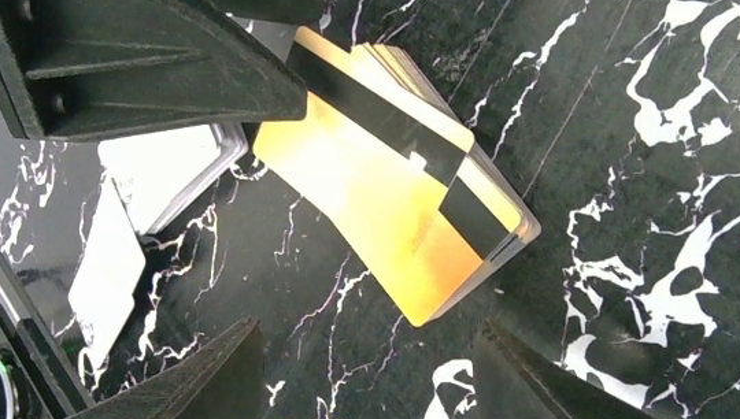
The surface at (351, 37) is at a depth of 23.5cm.
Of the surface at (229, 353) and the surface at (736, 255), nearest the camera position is the surface at (229, 353).
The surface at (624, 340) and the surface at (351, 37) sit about 14.7cm from each other.
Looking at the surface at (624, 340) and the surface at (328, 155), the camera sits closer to the surface at (624, 340).
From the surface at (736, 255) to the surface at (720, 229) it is 0.8cm.
